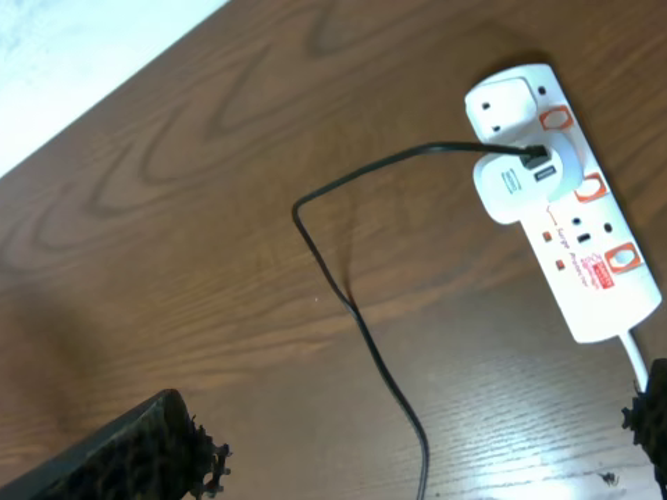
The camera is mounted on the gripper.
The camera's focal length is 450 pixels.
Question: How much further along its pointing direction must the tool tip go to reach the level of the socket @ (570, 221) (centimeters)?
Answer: 23.1

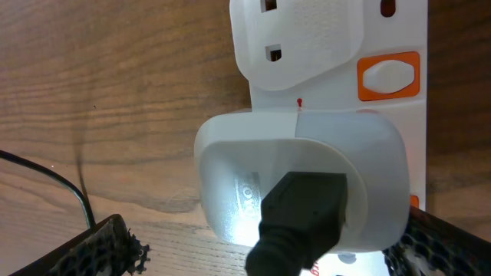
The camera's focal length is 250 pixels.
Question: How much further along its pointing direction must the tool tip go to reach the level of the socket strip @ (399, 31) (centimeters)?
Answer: 2.1

